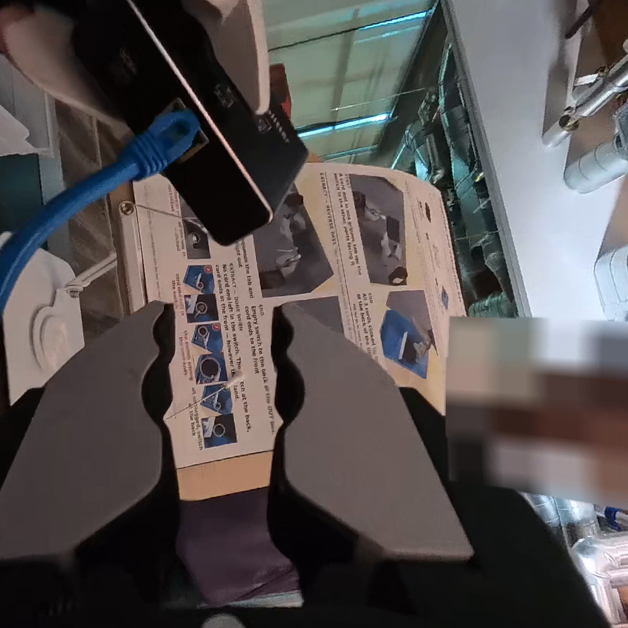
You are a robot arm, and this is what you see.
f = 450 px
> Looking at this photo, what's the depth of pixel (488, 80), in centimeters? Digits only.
305.1
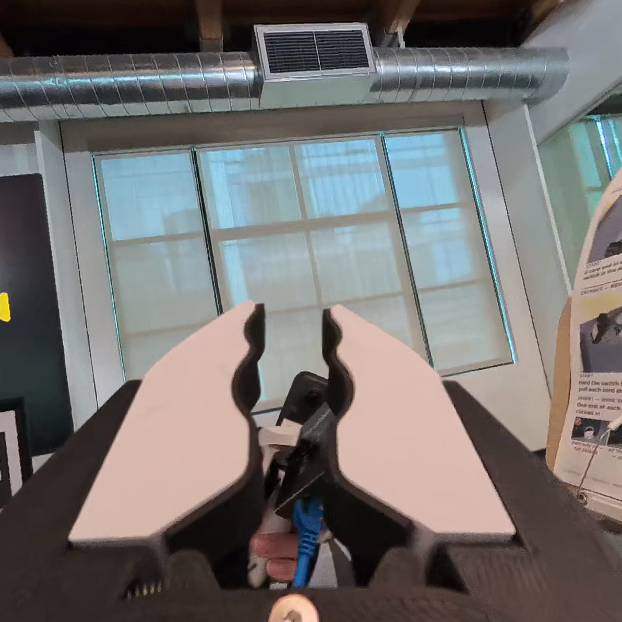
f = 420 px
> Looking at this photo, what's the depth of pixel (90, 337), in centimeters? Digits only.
282.0
